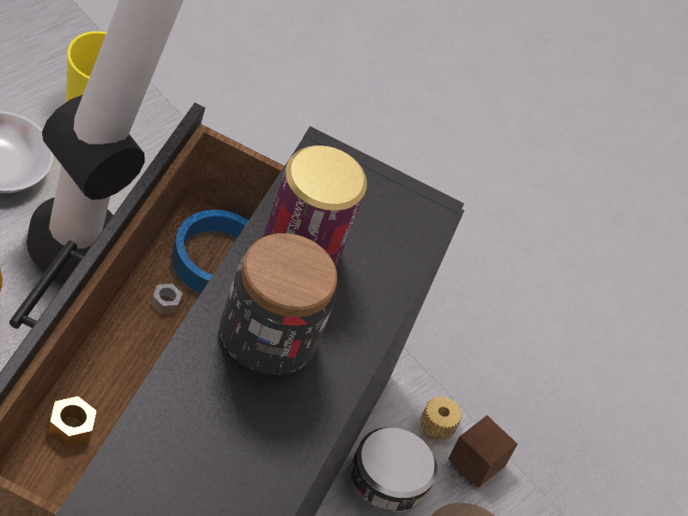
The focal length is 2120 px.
between the jar @ (279, 304) and the spot at (371, 482) which is further from camera
Answer in a sentence.
My answer is the spot at (371, 482).
between the spot at (107, 0) and the spot at (359, 156) which is further from camera
Answer in a sentence.
My answer is the spot at (107, 0).
between the spot at (1, 143) and the spot at (205, 311) which is further from camera
Answer in a sentence.
My answer is the spot at (1, 143).
